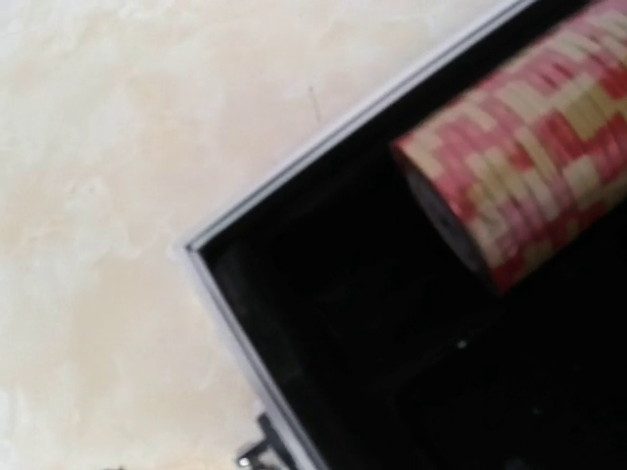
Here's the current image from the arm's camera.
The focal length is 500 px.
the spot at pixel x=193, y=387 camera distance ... 138 mm
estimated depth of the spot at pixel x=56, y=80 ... 179 mm
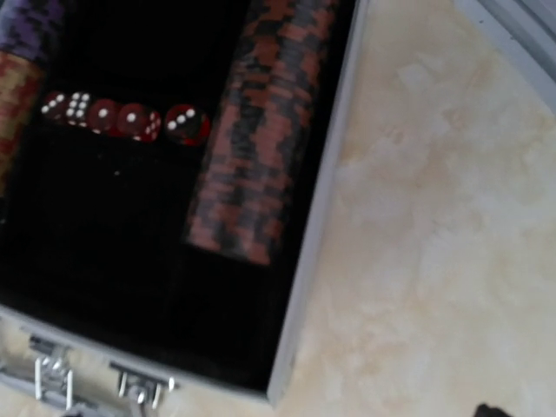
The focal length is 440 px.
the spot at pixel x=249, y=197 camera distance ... 158 mm
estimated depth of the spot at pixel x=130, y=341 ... 165 mm
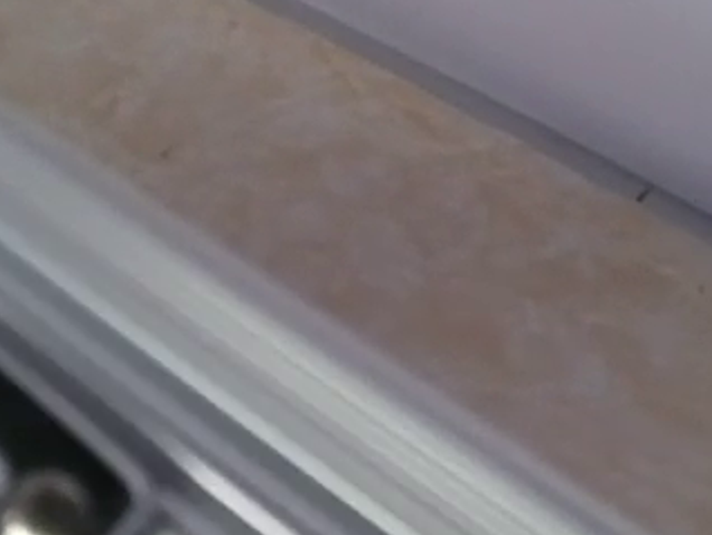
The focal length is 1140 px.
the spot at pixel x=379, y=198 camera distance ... 427 mm
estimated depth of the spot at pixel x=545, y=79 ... 465 mm
